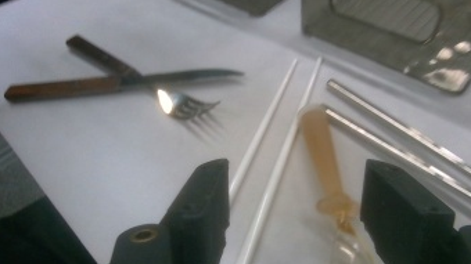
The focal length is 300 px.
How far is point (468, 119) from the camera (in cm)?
20.9
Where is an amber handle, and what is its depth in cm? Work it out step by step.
Pixel: (21, 93)
Edges: (4, 94), (119, 84)
Size in pixels = sqrt((119 - 4)^2 + (94 - 84)^2) = 115 px
Physical size: about 9.9 cm
Depth = focal length * physical size / size in pixels = 300 * 9.9 / 115 = 25.8 cm
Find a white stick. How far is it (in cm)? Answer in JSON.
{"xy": [251, 241], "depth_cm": 17.2}
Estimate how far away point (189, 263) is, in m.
0.07
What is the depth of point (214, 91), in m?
0.25
